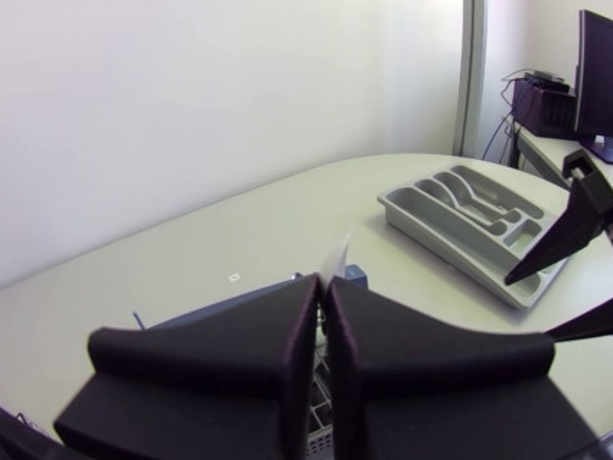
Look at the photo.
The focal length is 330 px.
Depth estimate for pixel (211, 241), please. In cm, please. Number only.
63.9

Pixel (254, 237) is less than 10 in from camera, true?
Nope.

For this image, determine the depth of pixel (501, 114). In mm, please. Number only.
1388

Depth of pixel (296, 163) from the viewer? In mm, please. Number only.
876

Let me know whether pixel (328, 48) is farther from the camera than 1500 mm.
Nope.

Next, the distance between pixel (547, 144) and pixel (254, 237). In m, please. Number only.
1.113

